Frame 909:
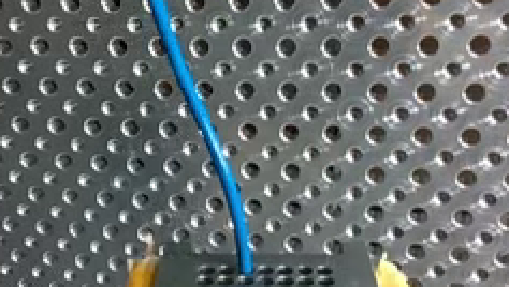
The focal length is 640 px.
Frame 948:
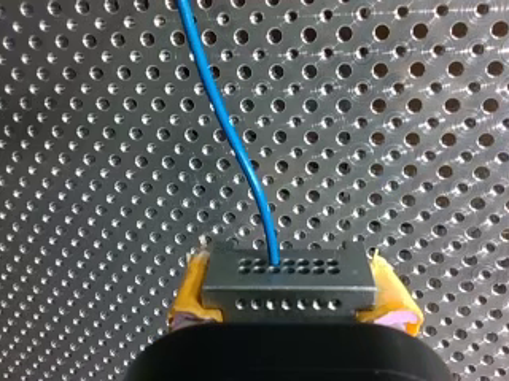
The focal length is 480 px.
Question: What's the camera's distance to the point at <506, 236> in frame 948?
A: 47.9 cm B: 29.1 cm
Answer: B: 29.1 cm

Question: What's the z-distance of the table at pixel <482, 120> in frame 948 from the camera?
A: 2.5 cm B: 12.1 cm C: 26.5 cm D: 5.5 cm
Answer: C: 26.5 cm

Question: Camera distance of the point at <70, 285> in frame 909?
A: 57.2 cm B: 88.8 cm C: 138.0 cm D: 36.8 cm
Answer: D: 36.8 cm

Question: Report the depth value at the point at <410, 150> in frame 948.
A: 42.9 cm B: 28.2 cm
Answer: B: 28.2 cm

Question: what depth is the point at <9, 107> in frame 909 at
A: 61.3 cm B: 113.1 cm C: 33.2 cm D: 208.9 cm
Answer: C: 33.2 cm

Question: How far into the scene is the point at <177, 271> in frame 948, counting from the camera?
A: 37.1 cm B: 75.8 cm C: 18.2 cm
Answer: A: 37.1 cm

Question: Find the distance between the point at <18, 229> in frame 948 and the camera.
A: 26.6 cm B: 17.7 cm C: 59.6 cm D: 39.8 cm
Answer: D: 39.8 cm

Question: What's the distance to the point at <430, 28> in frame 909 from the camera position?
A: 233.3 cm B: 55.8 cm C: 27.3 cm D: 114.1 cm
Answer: C: 27.3 cm

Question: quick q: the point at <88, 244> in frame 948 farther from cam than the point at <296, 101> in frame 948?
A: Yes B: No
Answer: A: Yes

